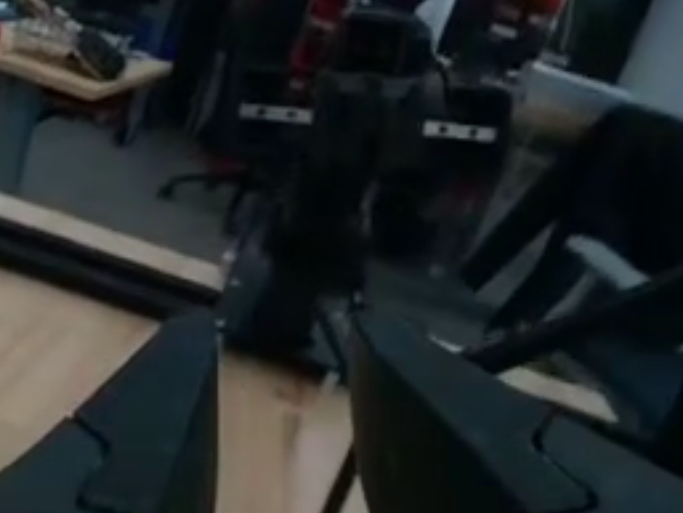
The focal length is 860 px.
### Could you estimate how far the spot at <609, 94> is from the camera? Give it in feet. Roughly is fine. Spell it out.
nine feet

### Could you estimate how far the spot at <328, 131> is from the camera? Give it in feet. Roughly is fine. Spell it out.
two feet

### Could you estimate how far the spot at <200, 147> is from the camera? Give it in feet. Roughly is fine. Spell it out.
seventeen feet

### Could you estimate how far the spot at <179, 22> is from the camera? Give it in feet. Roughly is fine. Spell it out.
sixteen feet

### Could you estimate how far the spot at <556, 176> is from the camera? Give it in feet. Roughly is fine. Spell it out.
eight feet

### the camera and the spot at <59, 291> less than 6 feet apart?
yep

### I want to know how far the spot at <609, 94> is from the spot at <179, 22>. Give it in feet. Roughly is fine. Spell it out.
ten feet

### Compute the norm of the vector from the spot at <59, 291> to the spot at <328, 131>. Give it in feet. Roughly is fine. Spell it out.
one foot

